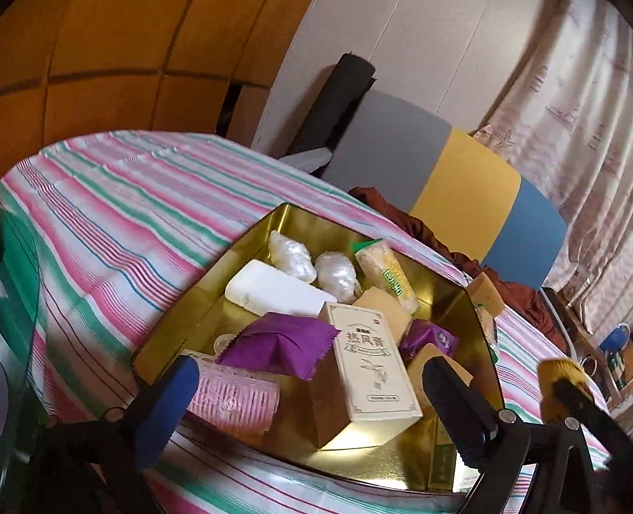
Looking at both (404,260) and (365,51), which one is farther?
(365,51)

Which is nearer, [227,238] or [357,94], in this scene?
[227,238]

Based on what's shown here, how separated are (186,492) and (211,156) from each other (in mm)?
565

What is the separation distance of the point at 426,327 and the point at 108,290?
0.311 metres

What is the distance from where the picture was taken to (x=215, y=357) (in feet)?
0.518

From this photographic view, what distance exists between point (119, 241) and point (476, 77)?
1.466 meters

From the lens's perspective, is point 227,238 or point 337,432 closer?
point 337,432

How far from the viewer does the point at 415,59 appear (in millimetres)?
965

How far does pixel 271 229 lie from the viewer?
12.48 inches

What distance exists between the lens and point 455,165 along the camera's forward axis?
92.0cm

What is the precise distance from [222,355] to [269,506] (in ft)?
0.337

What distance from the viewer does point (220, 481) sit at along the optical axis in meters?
0.110

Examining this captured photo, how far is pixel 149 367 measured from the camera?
12.2 centimetres

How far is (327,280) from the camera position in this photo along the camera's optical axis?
0.275m

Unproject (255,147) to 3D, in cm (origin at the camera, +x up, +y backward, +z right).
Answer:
(62.6, -140.3, -33.8)

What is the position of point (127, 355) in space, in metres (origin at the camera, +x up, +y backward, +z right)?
(-0.068, -0.148, -0.136)

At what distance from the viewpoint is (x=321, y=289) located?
28.2cm

